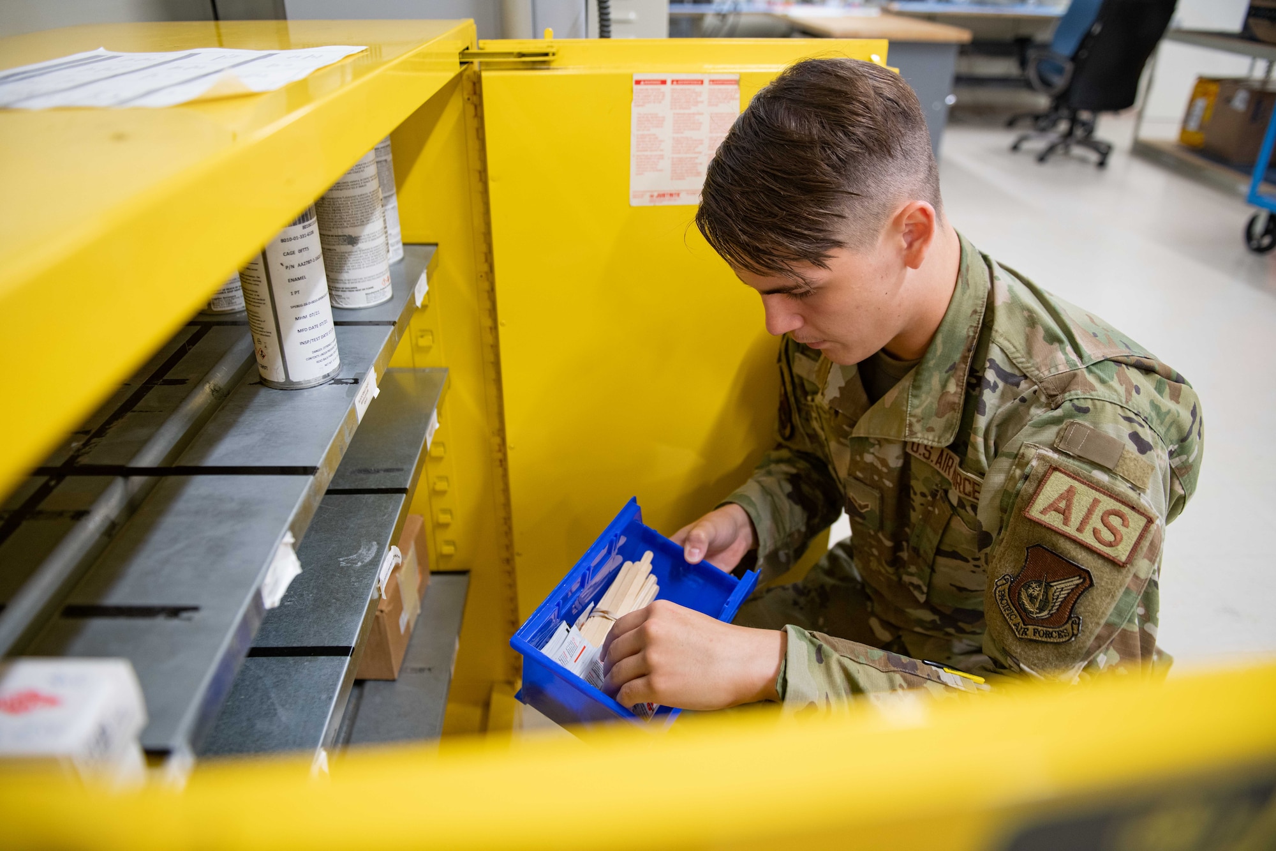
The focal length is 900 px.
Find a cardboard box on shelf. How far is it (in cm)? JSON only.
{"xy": [397, 604], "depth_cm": 118.9}
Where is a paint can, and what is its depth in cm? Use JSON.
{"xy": [291, 308], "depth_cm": 77.6}
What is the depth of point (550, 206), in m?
1.154
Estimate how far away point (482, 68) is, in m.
1.095
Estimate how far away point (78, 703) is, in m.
0.433
